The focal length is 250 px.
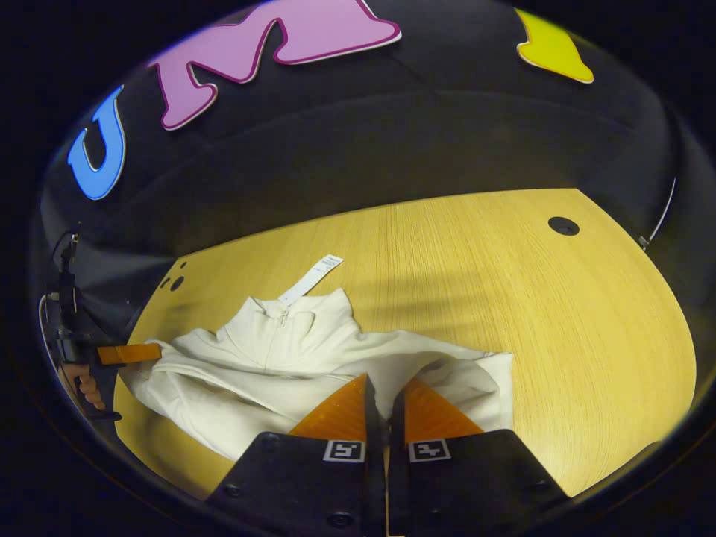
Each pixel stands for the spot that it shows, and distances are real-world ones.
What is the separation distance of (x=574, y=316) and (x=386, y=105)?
403 mm

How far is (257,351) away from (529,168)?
1.900ft

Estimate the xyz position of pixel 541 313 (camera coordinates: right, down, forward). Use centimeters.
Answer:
(20.2, 5.6, 20.4)

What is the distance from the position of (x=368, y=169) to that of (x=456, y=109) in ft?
0.64

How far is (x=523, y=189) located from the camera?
39.3 cm

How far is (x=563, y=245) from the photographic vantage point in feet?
0.85

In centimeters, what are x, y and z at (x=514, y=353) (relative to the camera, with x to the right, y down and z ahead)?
(15.2, 9.6, 18.6)

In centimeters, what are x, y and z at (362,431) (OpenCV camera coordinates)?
(0.0, 7.5, 7.7)

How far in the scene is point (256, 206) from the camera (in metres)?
0.44

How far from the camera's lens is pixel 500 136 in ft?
0.97

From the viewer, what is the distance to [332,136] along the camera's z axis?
0.33 m

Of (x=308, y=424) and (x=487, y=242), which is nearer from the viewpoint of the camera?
(x=308, y=424)

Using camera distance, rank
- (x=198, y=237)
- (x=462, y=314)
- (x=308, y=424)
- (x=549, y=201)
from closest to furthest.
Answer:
1. (x=308, y=424)
2. (x=462, y=314)
3. (x=549, y=201)
4. (x=198, y=237)

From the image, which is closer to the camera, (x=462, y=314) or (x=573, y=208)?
(x=462, y=314)

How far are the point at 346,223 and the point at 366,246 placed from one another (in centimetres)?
10.0

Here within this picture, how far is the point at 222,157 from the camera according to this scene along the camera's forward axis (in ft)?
1.05

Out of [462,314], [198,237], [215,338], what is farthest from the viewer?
[198,237]

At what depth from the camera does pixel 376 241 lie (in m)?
0.39

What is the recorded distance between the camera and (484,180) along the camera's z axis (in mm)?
388

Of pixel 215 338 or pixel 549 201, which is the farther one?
pixel 549 201

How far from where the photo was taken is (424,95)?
0.824 ft

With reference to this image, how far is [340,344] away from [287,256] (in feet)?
0.82

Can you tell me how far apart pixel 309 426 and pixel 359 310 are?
21.2 cm
